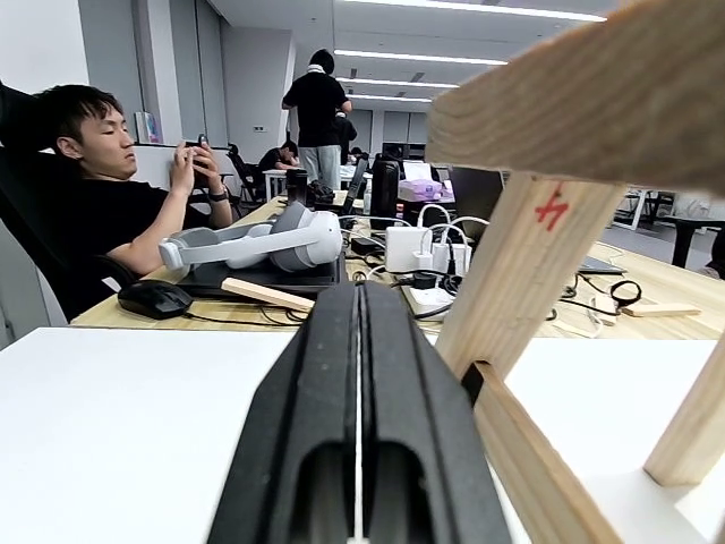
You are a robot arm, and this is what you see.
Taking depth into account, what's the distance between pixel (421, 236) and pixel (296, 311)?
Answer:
Around 24.2 cm
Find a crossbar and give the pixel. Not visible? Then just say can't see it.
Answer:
(544, 477)
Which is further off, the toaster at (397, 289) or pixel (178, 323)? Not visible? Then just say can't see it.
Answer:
can't see it
